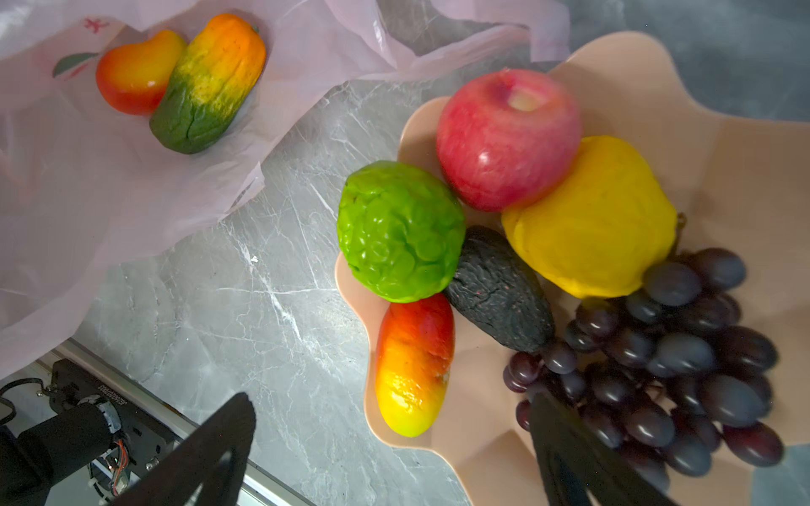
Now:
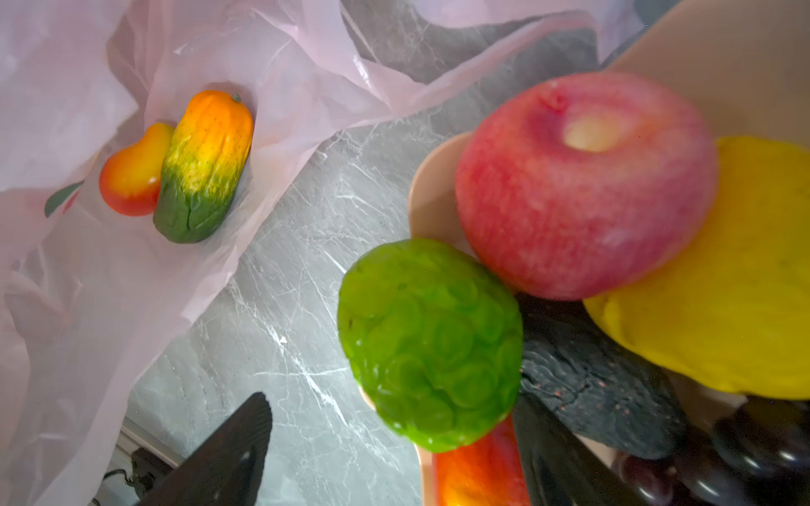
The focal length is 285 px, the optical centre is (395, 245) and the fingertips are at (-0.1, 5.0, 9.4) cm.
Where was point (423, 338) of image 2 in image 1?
[405, 208]
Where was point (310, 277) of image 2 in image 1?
[293, 205]
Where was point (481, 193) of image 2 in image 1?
[454, 124]
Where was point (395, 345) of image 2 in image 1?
[388, 209]
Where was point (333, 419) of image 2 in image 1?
[289, 334]
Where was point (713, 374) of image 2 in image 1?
[569, 274]
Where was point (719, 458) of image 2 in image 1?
[566, 344]
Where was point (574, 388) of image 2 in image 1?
[489, 289]
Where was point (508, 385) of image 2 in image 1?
[450, 255]
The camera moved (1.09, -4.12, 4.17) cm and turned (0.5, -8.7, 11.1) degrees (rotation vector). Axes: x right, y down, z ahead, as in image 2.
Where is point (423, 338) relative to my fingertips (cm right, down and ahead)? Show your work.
Match in image 1: (405, 208)
Lens distortion: small
Without the rotation = (405, 208) rotated by (-0.5, 8.7, -11.1) degrees = (441, 205)
Disparity in y = 205 - 338 = -133 px
Pixels from centre = 205 - 245 = -40 px
Depth = (focal length * move down - pixels from centre * move ahead) / disparity = (285 * (-4.12) - (-40) * 4.17) / (-133) = (-1174.2 - (-166.8)) / (-133) = -1007.4 / (-133) = 7.6 cm
Right of the camera: about 0.7 cm
Down from the camera: about 2.3 cm
Offset = (right, down, depth) - fingertips = (0.7, 2.3, 7.6) - (-0.1, 5.0, 9.4) = (0.8, -2.7, -1.8) cm
Between the fingers? no
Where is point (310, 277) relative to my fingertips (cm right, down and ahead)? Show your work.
Match in image 1: (293, 205)
Lens distortion: small, but non-square pixels can throw off triangulation
Depth: about 22.8 cm
Right of the camera: about -6.8 cm
Down from the camera: about 2.4 cm
Offset = (right, down, depth) - fingertips = (-6.8, 2.4, 22.8) - (-0.1, 5.0, 9.4) = (-6.7, -2.6, 13.4) cm
Between the fingers? no
